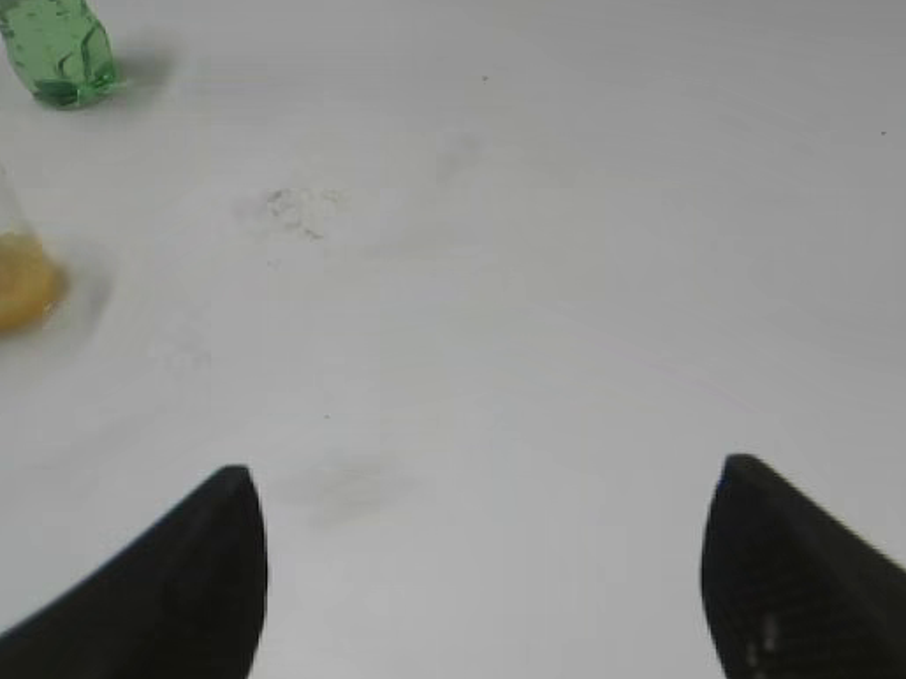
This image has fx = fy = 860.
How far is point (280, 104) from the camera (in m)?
0.55
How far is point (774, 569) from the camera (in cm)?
9.9
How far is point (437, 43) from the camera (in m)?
0.58
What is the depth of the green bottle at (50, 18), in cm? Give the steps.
True span: about 5.3 cm
Endpoints: (6, 43), (85, 0)
Apparent span = sqrt((85 - 6)^2 + (43 - 0)^2) = 90 px
Distance from the camera = focal length * true span / apparent span = 860 * 5.3 / 90 = 50.6 cm
